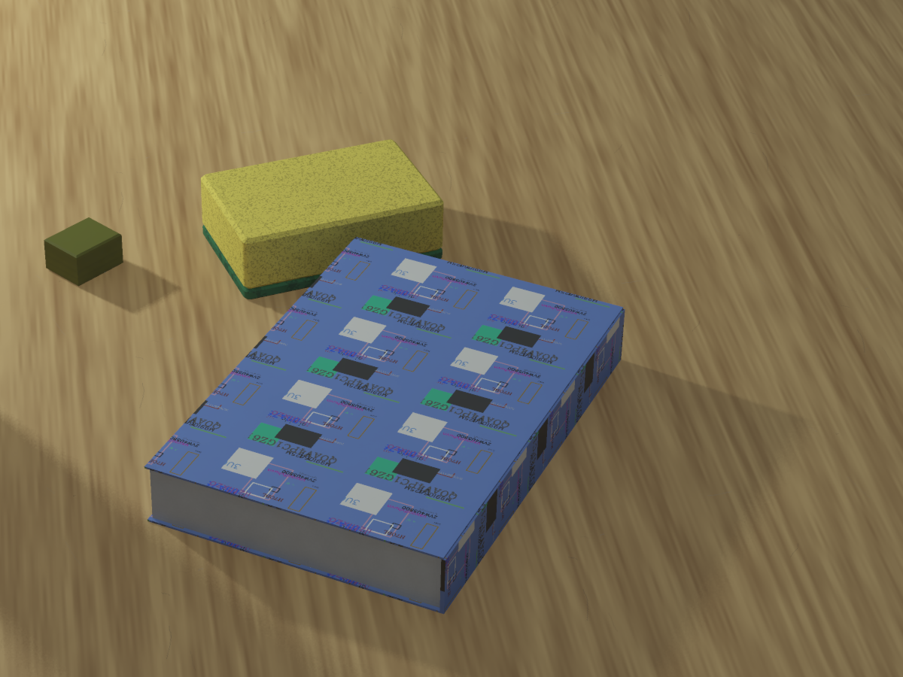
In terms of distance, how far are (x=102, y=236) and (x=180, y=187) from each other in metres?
0.09

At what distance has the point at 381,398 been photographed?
1.14 meters

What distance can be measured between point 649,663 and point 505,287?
248mm

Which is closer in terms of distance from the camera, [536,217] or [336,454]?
[336,454]

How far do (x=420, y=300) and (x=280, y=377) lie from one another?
93 millimetres

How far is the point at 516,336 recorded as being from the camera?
1.19 m

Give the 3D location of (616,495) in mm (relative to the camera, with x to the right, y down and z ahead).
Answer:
(76, 72, 1135)

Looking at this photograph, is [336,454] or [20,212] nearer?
[336,454]

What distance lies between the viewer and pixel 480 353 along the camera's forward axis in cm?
117.2

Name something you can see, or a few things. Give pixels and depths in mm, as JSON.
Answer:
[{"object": "block", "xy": [83, 251], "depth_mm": 1260}, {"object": "book", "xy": [389, 422], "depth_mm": 1125}]

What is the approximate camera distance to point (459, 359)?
1168 millimetres

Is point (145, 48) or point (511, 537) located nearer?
point (511, 537)

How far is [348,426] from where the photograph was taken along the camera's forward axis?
112.2 centimetres

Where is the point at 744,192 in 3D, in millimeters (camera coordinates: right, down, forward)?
(161, -80, 1361)

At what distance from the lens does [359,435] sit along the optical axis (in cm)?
111.7

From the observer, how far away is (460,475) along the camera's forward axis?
3.588 ft

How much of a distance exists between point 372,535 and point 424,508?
0.03 metres

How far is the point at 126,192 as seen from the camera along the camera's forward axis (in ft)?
4.41
